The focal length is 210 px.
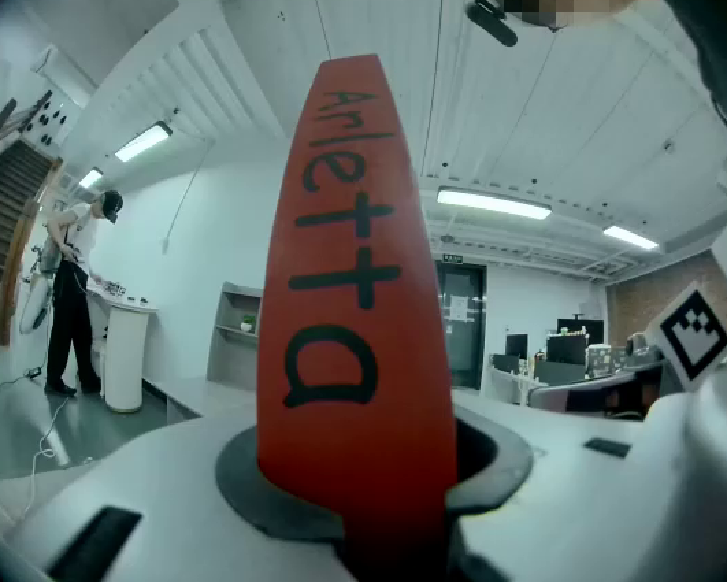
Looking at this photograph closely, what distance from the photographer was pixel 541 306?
328.1 centimetres

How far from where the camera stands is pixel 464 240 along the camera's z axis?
343.2cm

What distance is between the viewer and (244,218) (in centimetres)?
145.0

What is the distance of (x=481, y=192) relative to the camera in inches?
64.53

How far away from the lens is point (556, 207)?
1.870m

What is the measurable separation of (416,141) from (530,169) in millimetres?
1249

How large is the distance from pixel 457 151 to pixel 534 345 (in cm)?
368.7

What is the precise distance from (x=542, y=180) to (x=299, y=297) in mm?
2844

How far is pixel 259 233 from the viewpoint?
1.394 m

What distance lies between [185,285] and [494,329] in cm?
442.4

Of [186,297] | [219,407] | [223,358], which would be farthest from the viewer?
[186,297]

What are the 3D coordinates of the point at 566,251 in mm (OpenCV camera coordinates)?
(3387, -659, 2550)

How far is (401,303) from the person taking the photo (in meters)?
0.061

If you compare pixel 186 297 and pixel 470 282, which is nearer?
pixel 186 297

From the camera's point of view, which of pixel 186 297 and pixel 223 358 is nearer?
pixel 223 358

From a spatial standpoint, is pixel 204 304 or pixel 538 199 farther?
pixel 538 199

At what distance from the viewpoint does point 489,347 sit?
10.961 feet

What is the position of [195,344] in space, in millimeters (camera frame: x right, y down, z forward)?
(-1253, 399, 1286)

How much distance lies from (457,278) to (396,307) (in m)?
4.264

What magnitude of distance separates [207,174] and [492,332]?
186.92 inches

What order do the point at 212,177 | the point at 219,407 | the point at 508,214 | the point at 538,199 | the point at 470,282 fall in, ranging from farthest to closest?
the point at 470,282 > the point at 508,214 > the point at 538,199 > the point at 212,177 > the point at 219,407

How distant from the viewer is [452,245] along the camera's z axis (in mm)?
3622

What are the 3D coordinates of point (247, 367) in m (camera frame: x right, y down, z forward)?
(-0.732, 0.482, 1.172)
